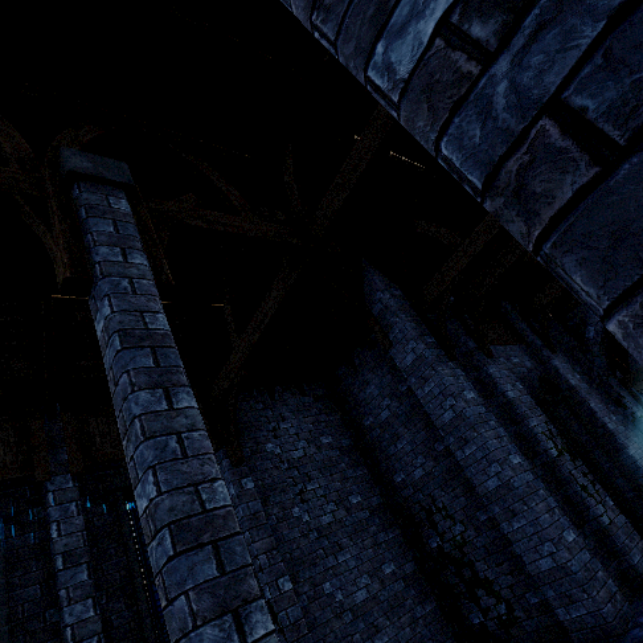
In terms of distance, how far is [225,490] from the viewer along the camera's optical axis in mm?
2957

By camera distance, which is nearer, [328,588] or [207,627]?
[207,627]

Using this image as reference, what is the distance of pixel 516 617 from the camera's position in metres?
7.46

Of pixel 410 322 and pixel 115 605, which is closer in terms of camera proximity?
pixel 115 605

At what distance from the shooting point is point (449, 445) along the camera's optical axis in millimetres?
8401

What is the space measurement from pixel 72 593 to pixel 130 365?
473 cm

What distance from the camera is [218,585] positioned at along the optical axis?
97.6 inches

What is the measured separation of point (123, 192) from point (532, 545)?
821cm

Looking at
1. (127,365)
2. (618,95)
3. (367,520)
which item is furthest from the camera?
(367,520)

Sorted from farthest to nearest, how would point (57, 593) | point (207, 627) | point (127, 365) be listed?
point (57, 593), point (127, 365), point (207, 627)

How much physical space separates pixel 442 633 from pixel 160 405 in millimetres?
8419

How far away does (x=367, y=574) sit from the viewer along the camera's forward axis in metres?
8.22

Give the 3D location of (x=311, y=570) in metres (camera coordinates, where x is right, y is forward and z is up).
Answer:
(-0.19, 7.72, -4.76)

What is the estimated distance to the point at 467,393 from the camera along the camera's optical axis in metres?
8.55

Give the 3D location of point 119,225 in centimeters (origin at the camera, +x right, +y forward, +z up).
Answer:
(-200, 434, 93)

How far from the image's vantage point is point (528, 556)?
708 centimetres

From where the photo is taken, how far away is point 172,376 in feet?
11.1

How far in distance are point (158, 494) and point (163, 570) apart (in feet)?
1.52

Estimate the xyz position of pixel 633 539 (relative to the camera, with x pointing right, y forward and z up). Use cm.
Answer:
(618, 795, -434)

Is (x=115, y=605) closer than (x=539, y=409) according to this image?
Yes

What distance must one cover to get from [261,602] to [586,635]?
6.82 metres

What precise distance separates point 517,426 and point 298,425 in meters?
5.02

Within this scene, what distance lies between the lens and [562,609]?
6.61 metres
